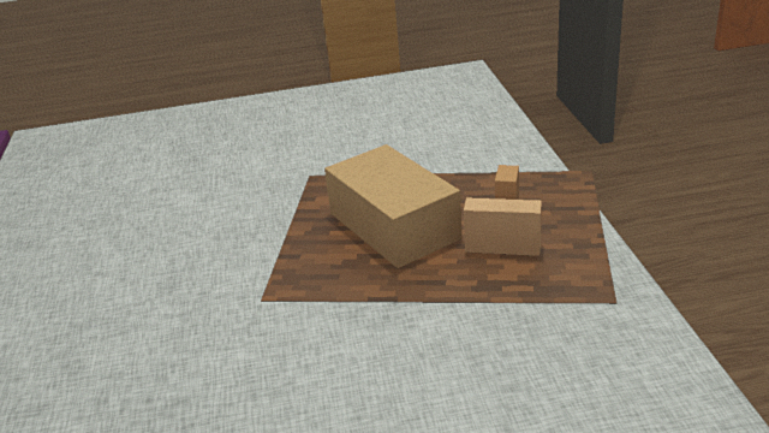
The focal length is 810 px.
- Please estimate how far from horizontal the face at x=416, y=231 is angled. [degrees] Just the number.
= 90
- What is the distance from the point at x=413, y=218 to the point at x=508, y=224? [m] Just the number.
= 0.107
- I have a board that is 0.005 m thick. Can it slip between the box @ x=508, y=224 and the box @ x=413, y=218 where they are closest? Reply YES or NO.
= YES
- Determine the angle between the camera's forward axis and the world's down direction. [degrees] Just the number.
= 58
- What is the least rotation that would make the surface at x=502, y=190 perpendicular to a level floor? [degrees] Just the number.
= 0
